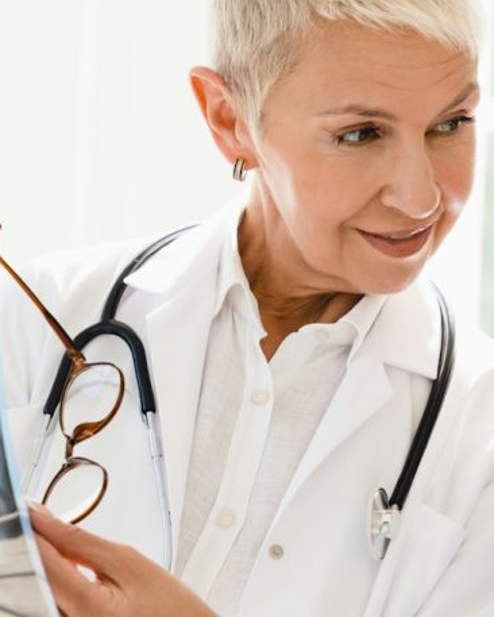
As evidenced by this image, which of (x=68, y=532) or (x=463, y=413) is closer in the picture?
(x=68, y=532)

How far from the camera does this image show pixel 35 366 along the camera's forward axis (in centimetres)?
149

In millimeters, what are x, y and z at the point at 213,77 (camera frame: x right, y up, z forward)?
(-30, 210, 1551)

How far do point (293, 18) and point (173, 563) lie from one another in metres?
0.47

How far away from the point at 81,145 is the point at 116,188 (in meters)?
0.10

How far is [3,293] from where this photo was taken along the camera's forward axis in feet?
5.10

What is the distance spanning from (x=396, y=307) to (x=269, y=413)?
0.53 feet

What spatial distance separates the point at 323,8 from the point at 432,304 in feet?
0.99

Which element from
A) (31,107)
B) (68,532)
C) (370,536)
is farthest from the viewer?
(31,107)

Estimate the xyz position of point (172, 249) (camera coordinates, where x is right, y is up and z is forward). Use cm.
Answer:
(-7, 6, 160)

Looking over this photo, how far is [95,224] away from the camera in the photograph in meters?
3.09

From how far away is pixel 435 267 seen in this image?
11.1 ft

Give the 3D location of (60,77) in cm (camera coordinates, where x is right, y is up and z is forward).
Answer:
(-34, 42, 310)

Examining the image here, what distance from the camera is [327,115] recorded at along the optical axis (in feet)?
4.67

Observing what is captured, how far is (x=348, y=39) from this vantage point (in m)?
1.41

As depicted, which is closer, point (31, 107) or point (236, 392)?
point (236, 392)

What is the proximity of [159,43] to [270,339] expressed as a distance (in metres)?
1.66

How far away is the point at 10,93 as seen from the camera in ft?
10.1

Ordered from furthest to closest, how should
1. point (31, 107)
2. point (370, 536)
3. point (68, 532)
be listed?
point (31, 107), point (370, 536), point (68, 532)

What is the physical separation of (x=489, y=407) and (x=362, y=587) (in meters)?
0.20

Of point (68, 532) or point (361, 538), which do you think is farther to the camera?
point (361, 538)

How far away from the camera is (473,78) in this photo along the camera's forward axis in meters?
1.45

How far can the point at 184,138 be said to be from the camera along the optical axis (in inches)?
122
